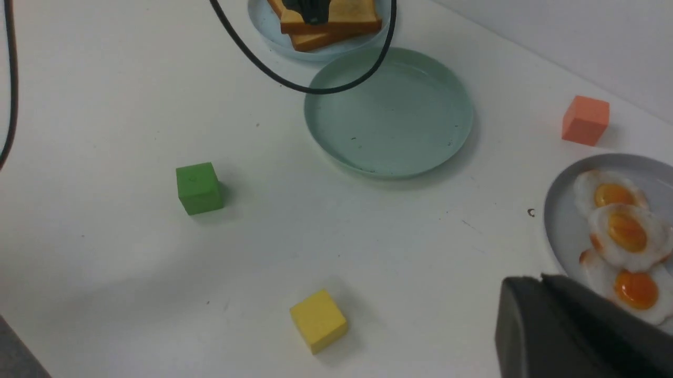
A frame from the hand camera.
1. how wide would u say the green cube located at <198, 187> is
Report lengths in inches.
That'd be about 1.6in.
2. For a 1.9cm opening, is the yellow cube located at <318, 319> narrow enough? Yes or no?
no
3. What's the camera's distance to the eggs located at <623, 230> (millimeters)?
Looks like 446mm.
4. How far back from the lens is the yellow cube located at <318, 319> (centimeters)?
It's 39.0cm away.
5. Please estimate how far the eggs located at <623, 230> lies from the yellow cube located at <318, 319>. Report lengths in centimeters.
About 29.4cm, straight-line.
